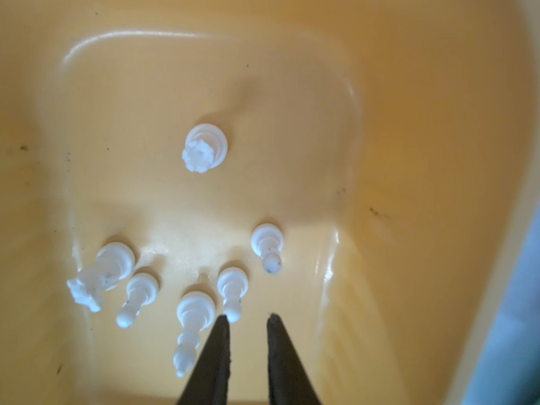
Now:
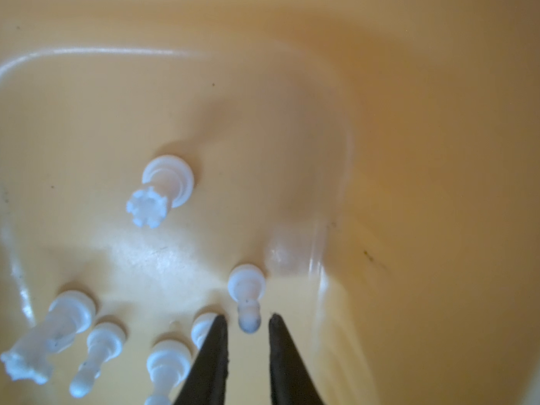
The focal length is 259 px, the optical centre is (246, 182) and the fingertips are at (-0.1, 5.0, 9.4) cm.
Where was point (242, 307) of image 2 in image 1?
[265, 254]
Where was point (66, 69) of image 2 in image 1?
[128, 49]
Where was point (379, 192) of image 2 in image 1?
[383, 155]
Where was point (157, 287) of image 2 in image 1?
[189, 242]
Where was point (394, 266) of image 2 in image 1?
[396, 213]
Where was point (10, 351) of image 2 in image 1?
[74, 279]
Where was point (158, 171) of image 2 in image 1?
[201, 134]
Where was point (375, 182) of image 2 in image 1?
[380, 146]
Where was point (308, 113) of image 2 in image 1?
[324, 90]
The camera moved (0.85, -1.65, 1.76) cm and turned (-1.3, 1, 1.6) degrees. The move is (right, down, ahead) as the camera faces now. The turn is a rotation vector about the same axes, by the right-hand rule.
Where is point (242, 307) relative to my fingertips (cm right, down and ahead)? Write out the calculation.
Match in image 1: (265, 254)
Lens distortion: small
Without the rotation = (265, 254) rotated by (1.3, -1, -1.6) degrees = (262, 247)
Parallax in y = 247 − 307 = -60 px
Pixels from centre = 247 − 182 = 65 px
Depth = (focal length × move down − pixels from centre × move ahead) / parallax = (259 × (-1.65) − 65 × 1.76) / (-60) = (-427.35 − 114.4) / (-60) = -541.75 / (-60) = 9.0 cm
Right of the camera ≈ -0.1 cm
Down from the camera ≈ 4.1 cm
Offset = (right, down, depth) − fingertips = (-0.1, 4.1, 9.0) − (-0.1, 5.0, 9.4) = (0.0, -0.9, -0.4) cm
Would the fingertips close on that exact spot? maybe
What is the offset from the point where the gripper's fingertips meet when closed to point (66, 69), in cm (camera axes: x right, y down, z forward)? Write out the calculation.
Match in image 1: (128, 49)
Lens distortion: small
Without the rotation = (128, 49) rotated by (1.3, -1, -1.6) degrees = (117, 44)
Parallax in x = 117 − 66 = 51 px
Pixels from centre = 117 − 246 = -129 px
Depth = (focal length × move right − pixels from centre × move ahead) / parallax = (259 × 0.85 − (-129) × 1.76) / 51 = (220.15 − (-227.04)) / 51 = 447.19 / 51 = 8.8 cm
Right of the camera ≈ -6.1 cm
Down from the camera ≈ -3.6 cm
Offset = (right, down, depth) − fingertips = (-6.1, -3.6, 8.8) − (-0.1, 5.0, 9.4) = (-6.0, -8.6, -0.6) cm
Would the fingertips close on that exact spot? no
